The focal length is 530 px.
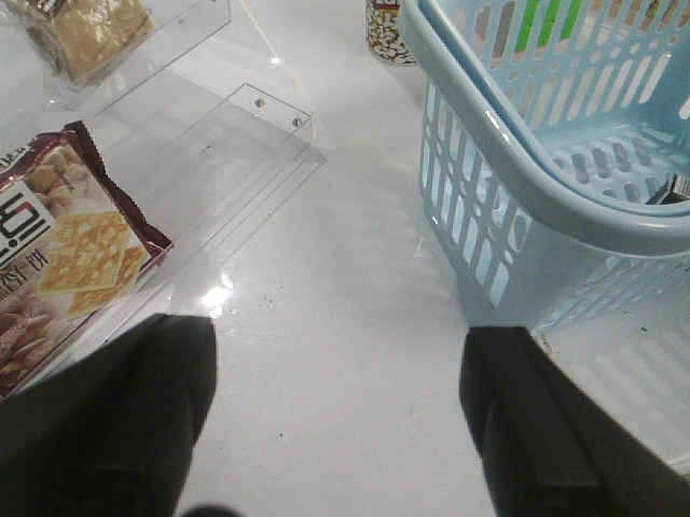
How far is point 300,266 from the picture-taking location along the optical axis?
420 millimetres

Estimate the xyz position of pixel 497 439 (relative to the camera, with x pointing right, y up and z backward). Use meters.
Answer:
(0.024, -0.033, -0.085)

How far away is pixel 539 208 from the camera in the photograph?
235mm

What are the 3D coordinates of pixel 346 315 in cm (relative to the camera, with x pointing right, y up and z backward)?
(0.1, -6.0, -39.7)

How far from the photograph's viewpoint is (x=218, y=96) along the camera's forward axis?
21.06 inches

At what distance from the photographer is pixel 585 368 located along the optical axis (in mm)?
374

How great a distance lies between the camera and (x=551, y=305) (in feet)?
1.064

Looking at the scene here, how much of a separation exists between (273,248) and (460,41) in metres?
0.222

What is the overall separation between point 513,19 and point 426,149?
10.6 cm

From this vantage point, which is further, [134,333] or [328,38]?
[328,38]

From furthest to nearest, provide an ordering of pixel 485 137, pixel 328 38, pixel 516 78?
pixel 328 38 → pixel 516 78 → pixel 485 137

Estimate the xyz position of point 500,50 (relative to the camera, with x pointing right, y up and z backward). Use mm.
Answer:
(114, 136, -391)

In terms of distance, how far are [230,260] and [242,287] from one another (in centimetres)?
2.7

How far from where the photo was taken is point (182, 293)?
0.403 m

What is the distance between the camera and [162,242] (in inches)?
15.92

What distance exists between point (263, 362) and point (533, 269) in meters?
0.193

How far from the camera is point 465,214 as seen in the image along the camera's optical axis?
0.361 meters

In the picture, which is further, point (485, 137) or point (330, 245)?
point (330, 245)

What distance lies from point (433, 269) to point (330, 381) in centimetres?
12.2

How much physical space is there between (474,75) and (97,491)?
9.79 inches

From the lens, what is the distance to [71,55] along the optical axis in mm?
350

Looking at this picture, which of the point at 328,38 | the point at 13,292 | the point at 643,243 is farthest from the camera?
the point at 328,38
